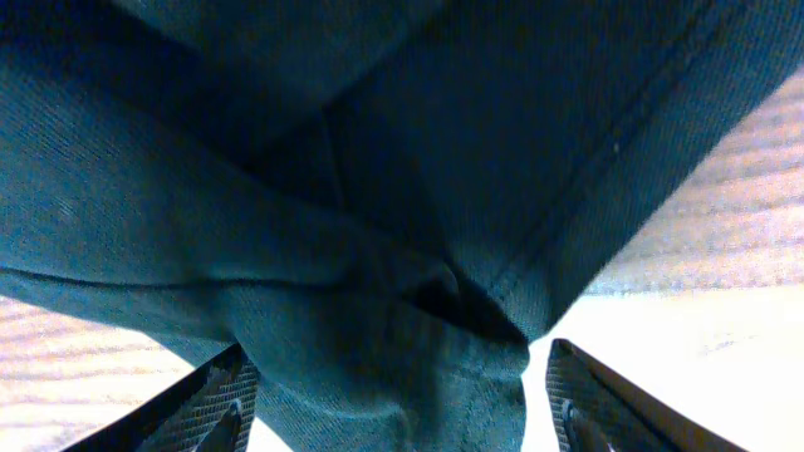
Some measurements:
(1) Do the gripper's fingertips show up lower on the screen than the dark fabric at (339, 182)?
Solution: Yes.
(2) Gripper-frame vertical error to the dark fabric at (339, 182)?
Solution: Up 4.2 cm.
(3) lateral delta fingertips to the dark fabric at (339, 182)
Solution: Left 1.3 cm.
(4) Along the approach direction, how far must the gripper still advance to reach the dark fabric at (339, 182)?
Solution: Approx. 1.4 cm.
